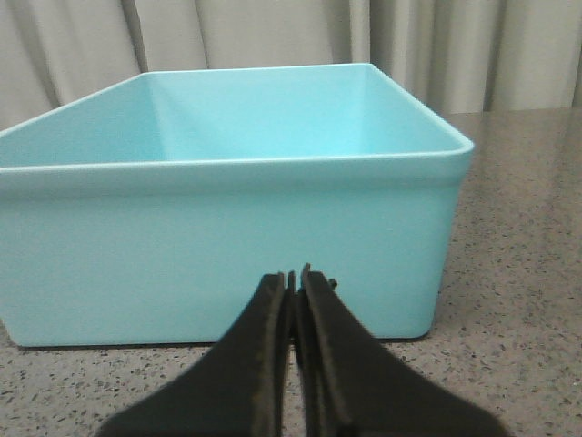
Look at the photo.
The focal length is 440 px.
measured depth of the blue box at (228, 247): 0.200 m
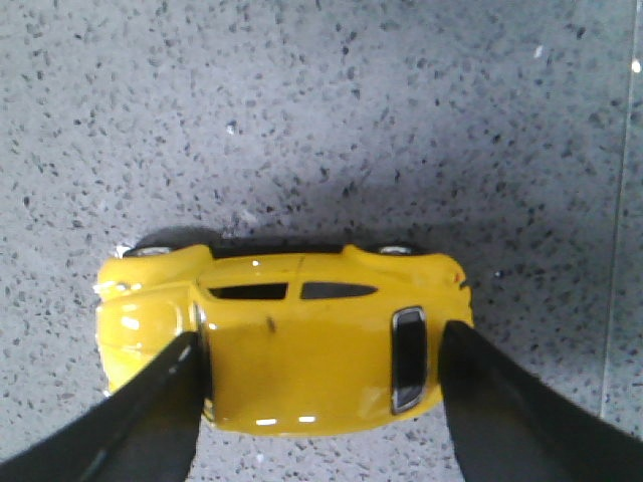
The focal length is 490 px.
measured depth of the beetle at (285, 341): 0.112 m
